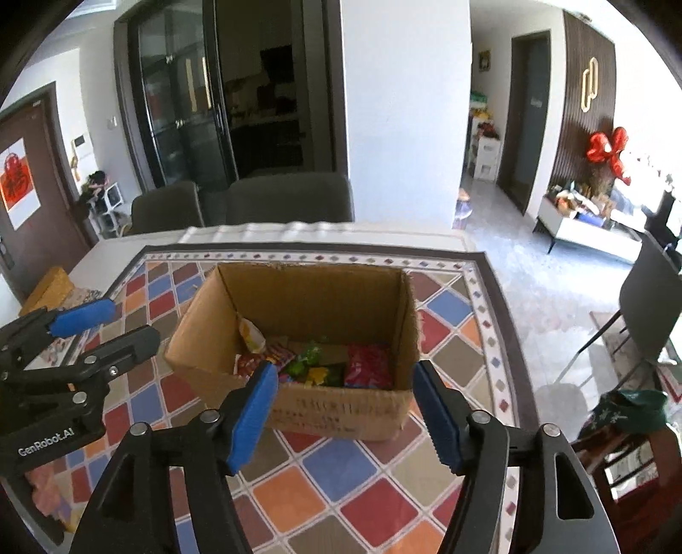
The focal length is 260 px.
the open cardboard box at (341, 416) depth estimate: 8.3 inches
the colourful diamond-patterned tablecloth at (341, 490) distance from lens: 9.4 inches
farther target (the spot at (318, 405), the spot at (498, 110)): The spot at (498, 110)
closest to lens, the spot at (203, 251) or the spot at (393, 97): The spot at (203, 251)
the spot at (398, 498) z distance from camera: 9.0 inches
